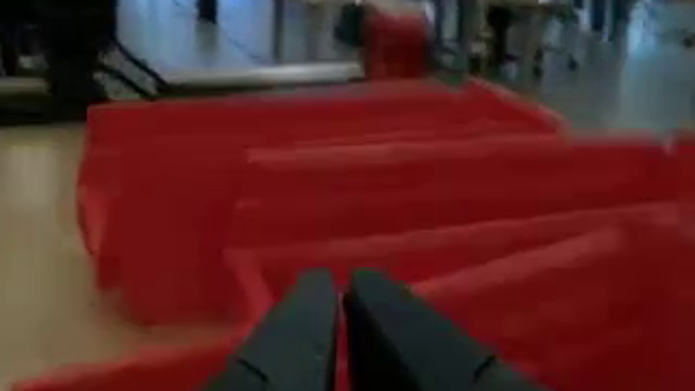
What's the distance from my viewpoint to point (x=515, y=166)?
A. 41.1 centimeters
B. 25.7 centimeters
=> A
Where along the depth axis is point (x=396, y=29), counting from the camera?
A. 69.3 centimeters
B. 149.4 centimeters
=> A
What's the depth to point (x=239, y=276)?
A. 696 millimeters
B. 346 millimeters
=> B
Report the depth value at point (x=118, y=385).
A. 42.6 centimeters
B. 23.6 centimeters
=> B
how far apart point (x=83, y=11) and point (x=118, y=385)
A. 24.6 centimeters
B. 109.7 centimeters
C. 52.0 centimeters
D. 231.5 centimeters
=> C
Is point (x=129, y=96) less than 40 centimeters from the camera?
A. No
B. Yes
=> A
